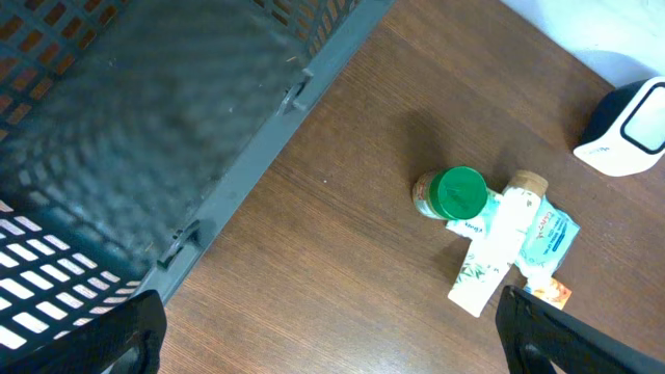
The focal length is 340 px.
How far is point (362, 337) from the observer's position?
18.23 inches

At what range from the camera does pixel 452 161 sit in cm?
49.8

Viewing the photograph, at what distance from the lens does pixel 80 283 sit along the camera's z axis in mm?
331

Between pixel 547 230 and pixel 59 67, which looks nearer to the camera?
pixel 59 67

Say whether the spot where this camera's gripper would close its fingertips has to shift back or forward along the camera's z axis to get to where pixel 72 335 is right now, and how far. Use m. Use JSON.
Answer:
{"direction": "back", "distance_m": 0.027}

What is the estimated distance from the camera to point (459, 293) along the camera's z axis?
17.99 inches

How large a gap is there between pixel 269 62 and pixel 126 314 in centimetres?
40.4

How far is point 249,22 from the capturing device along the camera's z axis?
0.432m

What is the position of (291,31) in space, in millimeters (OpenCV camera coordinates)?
(-54, -200, 431)

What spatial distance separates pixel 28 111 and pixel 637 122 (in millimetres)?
776

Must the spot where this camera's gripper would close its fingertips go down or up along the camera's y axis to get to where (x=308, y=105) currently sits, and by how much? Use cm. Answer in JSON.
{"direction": "up", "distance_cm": 8.1}

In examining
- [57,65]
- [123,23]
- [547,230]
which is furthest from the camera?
[547,230]

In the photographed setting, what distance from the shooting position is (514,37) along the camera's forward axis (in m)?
0.526

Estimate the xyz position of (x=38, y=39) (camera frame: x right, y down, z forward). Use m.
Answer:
(-0.295, -0.148, 0.335)

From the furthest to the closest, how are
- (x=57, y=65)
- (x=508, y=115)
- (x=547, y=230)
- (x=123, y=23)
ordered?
1. (x=508, y=115)
2. (x=547, y=230)
3. (x=123, y=23)
4. (x=57, y=65)

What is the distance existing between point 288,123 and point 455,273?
394 millimetres

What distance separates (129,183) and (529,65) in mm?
598

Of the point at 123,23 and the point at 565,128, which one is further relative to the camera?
the point at 565,128

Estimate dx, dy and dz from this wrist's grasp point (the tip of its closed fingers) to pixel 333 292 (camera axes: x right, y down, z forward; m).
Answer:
(0.000, 0.109, 0.365)

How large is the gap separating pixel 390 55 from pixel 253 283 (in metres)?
0.373

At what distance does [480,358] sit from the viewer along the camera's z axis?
1.605 feet

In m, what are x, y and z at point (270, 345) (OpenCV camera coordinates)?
(-0.083, 0.208, 0.443)

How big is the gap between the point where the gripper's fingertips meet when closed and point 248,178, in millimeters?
110

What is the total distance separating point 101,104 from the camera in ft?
1.308

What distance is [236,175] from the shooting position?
186mm

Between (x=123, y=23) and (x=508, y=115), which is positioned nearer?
(x=123, y=23)

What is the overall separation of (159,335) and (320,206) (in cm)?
37.1
